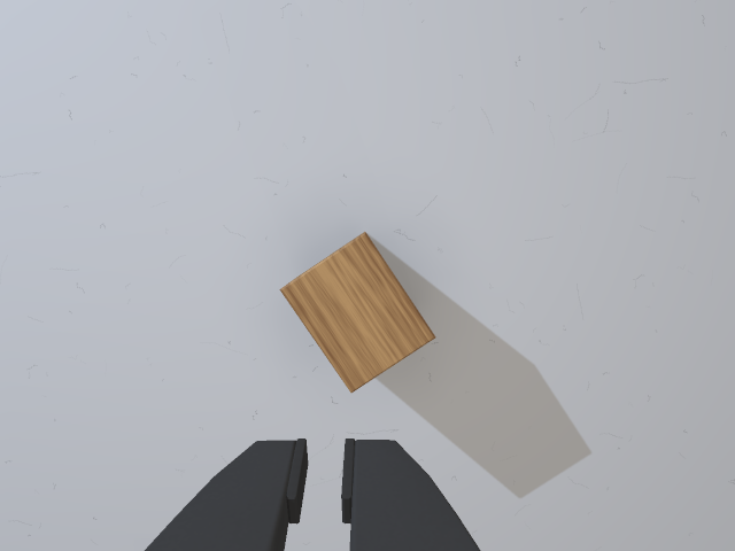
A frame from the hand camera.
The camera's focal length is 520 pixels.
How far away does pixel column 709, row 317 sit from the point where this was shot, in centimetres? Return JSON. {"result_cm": 22.2}
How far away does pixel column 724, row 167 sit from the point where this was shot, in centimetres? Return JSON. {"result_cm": 21.7}
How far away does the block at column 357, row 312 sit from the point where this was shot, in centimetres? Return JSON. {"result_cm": 17.3}
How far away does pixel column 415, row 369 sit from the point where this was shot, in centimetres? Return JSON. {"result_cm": 22.3}
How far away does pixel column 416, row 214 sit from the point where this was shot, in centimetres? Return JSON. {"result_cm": 21.7}
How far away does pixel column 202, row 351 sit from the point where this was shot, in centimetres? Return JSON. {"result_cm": 22.1}
